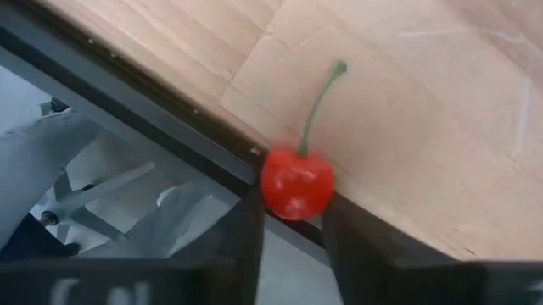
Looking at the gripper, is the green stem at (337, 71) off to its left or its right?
From what I can see, right.
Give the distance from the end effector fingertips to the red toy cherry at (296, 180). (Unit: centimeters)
The gap is 1.8 centimeters.
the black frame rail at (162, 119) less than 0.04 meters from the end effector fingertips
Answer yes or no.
No
